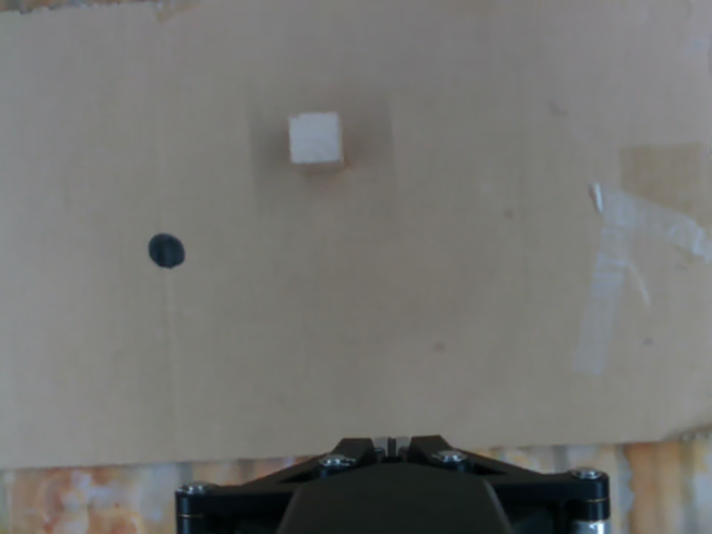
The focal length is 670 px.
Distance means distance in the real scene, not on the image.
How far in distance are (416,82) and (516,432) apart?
0.745ft

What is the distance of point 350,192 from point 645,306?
0.646 feet

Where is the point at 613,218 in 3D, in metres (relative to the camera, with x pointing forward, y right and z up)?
(0.409, 0.160, 0.030)

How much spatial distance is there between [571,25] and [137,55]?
269 mm

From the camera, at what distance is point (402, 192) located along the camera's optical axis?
1.363ft

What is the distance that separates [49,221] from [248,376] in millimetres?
154

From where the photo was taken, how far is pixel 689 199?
0.41 m

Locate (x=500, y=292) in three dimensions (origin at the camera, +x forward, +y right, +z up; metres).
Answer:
(0.412, 0.090, -0.016)

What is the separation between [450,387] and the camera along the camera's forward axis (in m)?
0.41

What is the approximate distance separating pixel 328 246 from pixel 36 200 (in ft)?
0.60

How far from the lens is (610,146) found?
40.9 cm

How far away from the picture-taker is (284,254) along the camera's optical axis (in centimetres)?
42.0

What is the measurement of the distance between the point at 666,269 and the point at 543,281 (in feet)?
0.25

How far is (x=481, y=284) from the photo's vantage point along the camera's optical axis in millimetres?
413

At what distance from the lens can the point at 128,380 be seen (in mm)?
426

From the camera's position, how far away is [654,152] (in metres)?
0.41

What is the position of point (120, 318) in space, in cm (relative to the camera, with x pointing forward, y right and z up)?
(42.6, -14.5, -3.2)

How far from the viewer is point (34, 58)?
0.43 metres

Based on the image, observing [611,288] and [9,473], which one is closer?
[611,288]
